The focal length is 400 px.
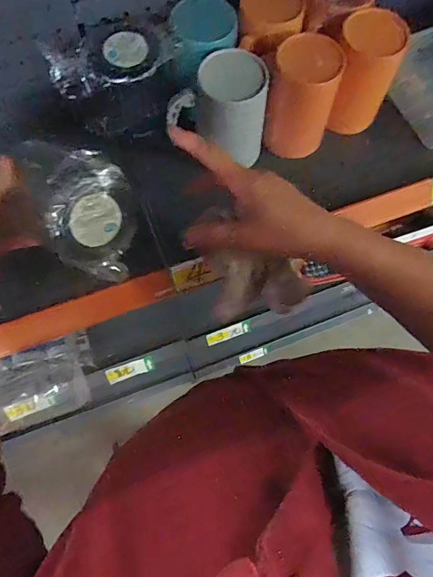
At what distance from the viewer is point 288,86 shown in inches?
17.79

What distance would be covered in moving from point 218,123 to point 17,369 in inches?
21.98

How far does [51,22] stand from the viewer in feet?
1.41

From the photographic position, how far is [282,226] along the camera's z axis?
0.34m

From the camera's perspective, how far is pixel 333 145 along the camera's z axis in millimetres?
585

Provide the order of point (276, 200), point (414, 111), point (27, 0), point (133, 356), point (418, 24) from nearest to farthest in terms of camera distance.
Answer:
point (276, 200)
point (27, 0)
point (414, 111)
point (418, 24)
point (133, 356)

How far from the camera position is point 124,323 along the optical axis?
2.775ft

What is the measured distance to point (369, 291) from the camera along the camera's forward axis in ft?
1.16

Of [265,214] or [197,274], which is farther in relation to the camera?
[197,274]

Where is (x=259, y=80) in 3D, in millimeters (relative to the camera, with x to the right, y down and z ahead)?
(44, -213, 415)

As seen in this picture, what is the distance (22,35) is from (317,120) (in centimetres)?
34.1

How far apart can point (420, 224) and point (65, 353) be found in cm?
74.4

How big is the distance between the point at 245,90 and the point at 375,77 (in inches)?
6.51

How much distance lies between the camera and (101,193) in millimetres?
325

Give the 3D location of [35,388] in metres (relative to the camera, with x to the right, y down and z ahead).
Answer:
(-0.342, 0.189, 0.749)

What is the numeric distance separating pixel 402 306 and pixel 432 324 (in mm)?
27

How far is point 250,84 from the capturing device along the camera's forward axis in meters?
0.41

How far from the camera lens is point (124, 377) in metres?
0.80

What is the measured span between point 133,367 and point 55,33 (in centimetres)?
57.4

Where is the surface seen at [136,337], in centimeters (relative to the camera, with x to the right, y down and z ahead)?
(-17.1, 10.7, 85.7)

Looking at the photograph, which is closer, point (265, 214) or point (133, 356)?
point (265, 214)

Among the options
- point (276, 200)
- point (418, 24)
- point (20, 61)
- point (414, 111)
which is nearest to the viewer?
point (276, 200)

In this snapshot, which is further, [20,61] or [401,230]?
[401,230]
